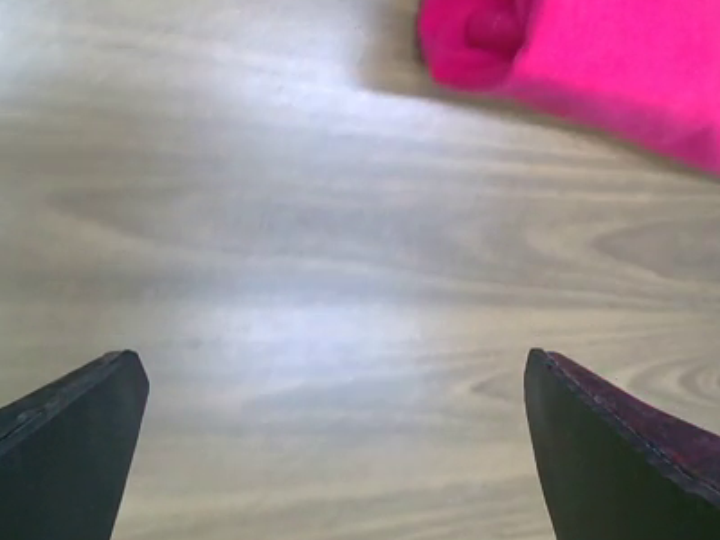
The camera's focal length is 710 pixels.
Query: What's the distance to the surface at (179, 319) from the camera position?
Result: 237 millimeters
Query: What's the distance to the surface at (53, 297) from the camera position?
Result: 218 millimeters
Query: What's the distance to the surface at (159, 35) from the camera position?
Result: 216 millimeters
Query: What's the distance to the surface at (326, 258) from the camera position?
Result: 255 millimeters
